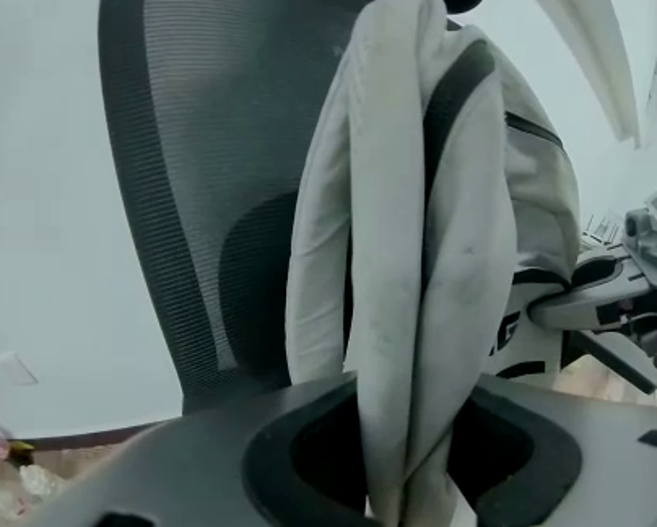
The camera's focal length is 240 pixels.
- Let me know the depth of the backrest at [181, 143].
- 7.8 inches
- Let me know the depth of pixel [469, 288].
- 2.8 inches
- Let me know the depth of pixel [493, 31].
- 14.0 inches
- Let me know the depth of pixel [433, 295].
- 3.0 inches
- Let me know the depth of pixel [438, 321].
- 2.9 inches
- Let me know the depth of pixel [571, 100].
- 21.4 inches
